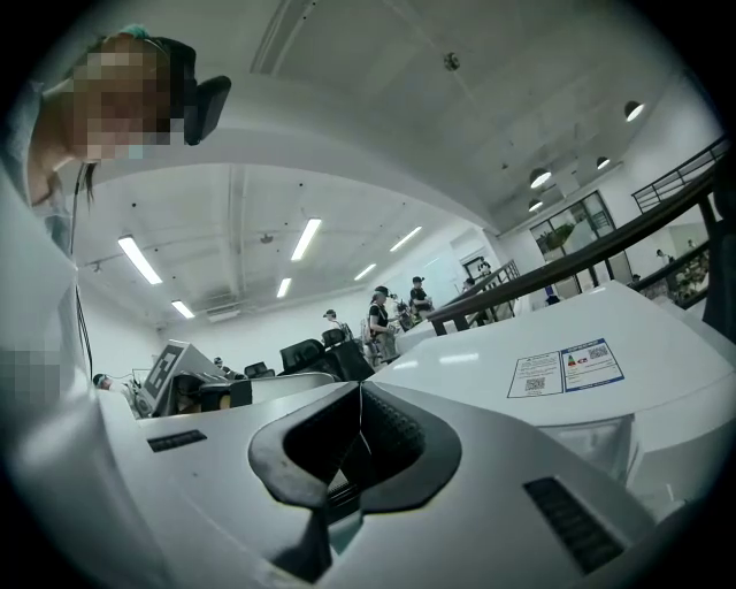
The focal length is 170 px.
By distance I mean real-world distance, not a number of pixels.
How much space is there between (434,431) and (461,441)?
1.2 cm

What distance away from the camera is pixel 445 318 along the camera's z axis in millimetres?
879

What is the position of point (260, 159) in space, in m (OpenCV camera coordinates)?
(-0.608, -0.789, 0.744)

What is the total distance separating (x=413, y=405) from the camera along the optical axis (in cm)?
7.4

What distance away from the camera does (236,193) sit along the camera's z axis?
2041 mm

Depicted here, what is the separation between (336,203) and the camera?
308.9cm

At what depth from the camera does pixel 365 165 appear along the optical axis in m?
1.145

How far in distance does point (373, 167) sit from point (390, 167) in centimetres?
17.3

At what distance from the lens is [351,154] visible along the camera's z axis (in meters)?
1.019

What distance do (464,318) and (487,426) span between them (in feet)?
2.940

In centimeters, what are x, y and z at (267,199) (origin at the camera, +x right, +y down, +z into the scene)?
(-166.4, -163.4, 244.7)

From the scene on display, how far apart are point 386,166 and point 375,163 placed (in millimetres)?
122

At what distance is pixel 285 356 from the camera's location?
1155 mm

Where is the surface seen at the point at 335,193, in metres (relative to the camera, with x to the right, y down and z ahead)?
(-0.587, -1.906, 2.896)

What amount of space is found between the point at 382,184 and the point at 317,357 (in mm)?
1540

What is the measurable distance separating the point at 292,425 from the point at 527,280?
799mm

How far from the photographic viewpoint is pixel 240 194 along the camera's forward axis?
2.104 m

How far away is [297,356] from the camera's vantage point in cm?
116.9
